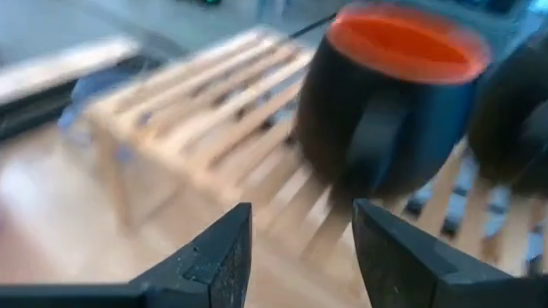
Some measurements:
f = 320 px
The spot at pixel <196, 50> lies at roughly 2.495 m from the camera.
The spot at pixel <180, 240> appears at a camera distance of 0.375 m.
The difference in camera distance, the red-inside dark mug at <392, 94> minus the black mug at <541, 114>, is -0.026 m.
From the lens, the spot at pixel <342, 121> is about 0.182 m away.
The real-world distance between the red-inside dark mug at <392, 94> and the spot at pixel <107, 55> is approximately 0.640 m.
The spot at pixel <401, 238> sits 0.077 m from the camera.
